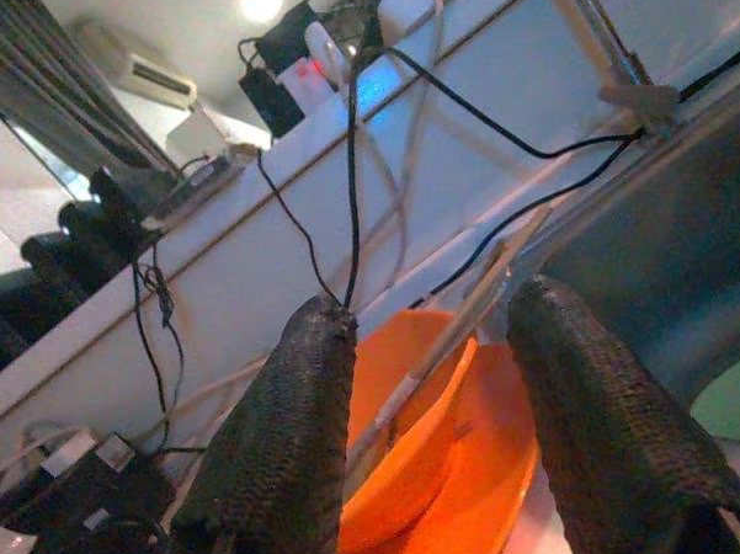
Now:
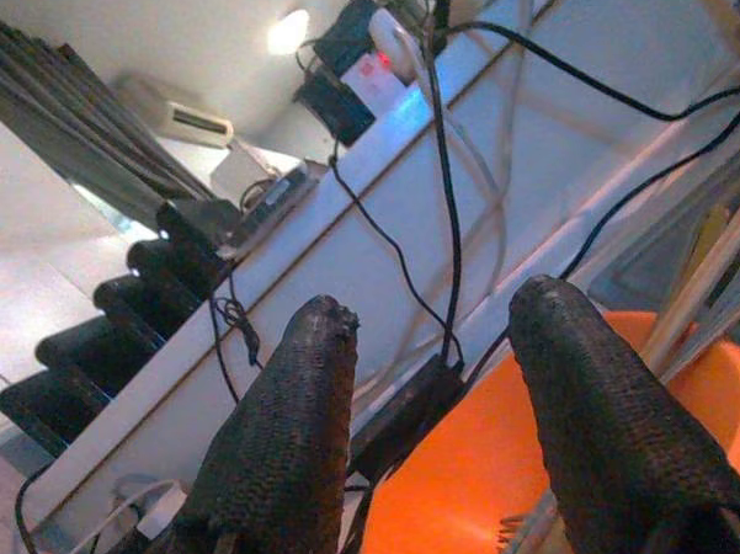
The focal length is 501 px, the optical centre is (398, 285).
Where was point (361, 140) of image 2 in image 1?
[285, 138]
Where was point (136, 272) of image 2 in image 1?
[65, 230]
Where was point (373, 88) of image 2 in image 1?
[306, 89]
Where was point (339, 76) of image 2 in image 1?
[277, 74]
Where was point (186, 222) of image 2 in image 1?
[119, 189]
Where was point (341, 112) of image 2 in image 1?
[276, 107]
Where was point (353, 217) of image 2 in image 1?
[273, 206]
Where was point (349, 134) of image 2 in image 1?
[280, 127]
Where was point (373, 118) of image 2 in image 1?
[303, 117]
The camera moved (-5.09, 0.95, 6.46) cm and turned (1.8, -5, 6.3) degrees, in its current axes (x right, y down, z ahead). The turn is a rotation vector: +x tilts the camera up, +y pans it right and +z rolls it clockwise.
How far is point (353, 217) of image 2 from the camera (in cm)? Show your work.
Same point in image 1: (273, 206)
Lens distortion: small
Corrected for the turn = (273, 206) rotated by (-1.8, 5, -6.3) degrees = (312, 235)
Parallax in x = 312 - 353 = -41 px
Pixels from centre = 312 - 398 = -86 px
Depth = (focal length * move right - pixels from centre * move ahead) / parallax = (501 * (-5.09) - (-86) * 6.46) / (-41) = (-2550.09 - (-555.56)) / (-41) = -1994.53 / (-41) = 48.6 cm
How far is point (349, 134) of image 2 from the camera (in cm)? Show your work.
Same point in image 1: (280, 127)
Lens distortion: small
Corrected for the turn = (280, 127) rotated by (-1.8, 5, -6.3) degrees = (311, 158)
Parallax in x = 311 - 349 = -38 px
Pixels from centre = 311 - 398 = -87 px
Depth = (focal length * move right - pixels from centre * move ahead) / parallax = (501 * (-5.09) - (-87) * 6.46) / (-38) = (-2550.09 - (-562.02)) / (-38) = -1988.07 / (-38) = 52.3 cm
